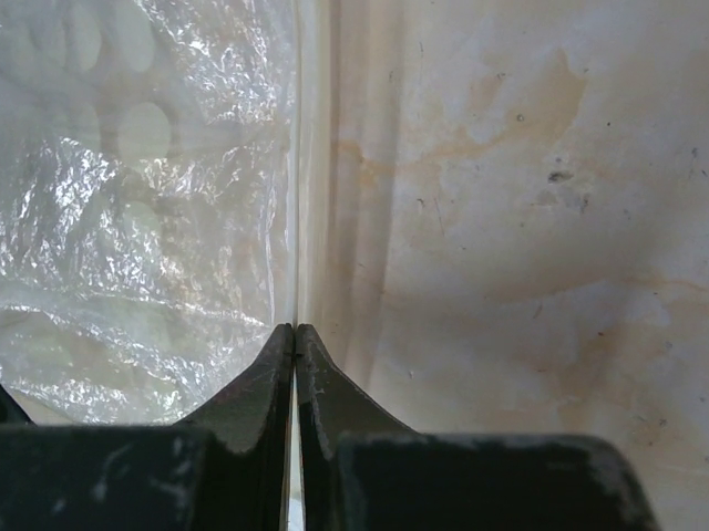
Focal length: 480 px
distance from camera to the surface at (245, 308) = 18.4 centimetres
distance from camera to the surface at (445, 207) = 13.6 centimetres
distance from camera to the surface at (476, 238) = 13.3 centimetres
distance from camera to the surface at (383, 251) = 14.9 centimetres
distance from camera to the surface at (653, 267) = 11.2 centimetres
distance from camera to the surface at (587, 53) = 11.2 centimetres
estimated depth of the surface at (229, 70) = 17.0 centimetres
